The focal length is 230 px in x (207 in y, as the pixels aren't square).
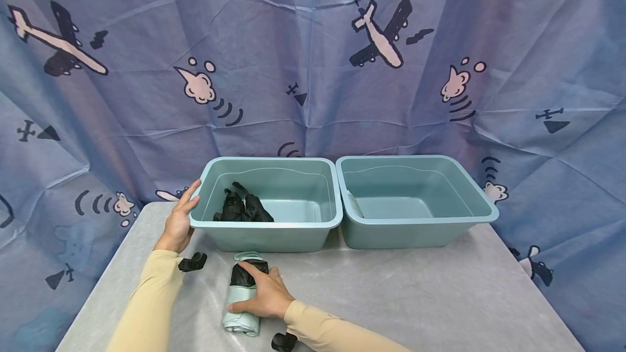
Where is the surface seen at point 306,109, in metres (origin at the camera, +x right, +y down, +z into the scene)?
(0.007, -0.170, 0.536)

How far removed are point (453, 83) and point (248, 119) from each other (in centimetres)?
49.7

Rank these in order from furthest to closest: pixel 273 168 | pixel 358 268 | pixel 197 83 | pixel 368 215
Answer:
pixel 368 215
pixel 273 168
pixel 358 268
pixel 197 83

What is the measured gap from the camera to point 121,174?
63.7 cm

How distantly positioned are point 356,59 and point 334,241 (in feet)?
1.58

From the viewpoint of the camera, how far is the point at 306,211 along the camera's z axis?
0.69m

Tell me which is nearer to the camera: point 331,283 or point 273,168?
point 331,283

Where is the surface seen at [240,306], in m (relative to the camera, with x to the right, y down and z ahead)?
(-0.118, 0.270, 0.439)

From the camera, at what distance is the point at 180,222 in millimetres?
439

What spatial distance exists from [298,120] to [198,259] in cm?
40.8

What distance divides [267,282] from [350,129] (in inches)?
17.33

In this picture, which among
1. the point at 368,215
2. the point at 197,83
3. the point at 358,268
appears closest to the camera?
the point at 197,83

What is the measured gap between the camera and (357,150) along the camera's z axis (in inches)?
25.45

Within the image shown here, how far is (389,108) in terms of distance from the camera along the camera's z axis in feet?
1.85

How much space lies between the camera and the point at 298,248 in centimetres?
58.6

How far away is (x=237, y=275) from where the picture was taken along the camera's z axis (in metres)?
0.52

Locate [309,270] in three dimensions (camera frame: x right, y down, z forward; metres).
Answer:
(0.016, 0.250, 0.565)

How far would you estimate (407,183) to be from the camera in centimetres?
72.6

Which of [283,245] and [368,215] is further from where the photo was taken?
[368,215]

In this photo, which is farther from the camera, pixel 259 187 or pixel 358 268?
pixel 259 187

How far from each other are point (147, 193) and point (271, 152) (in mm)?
402

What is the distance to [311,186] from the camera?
2.210 feet

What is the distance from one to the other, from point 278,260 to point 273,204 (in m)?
0.18
